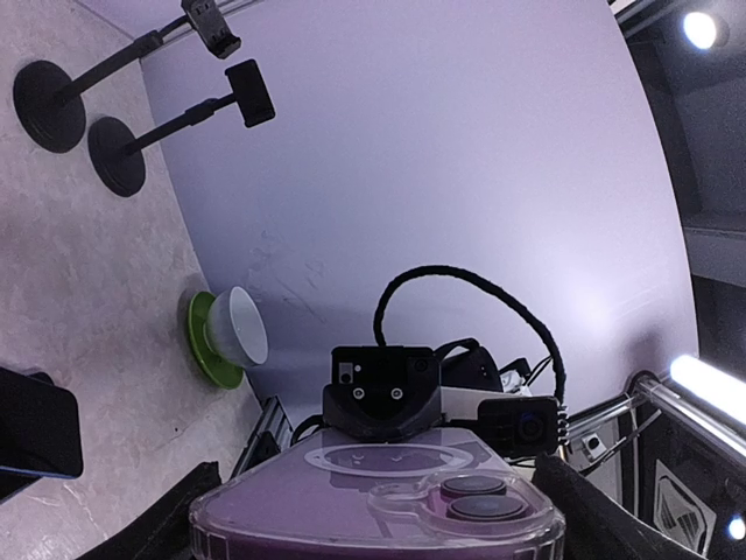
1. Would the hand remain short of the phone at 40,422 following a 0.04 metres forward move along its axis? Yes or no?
Yes
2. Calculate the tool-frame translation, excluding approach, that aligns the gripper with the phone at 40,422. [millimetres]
Left 239 millimetres, then down 97 millimetres
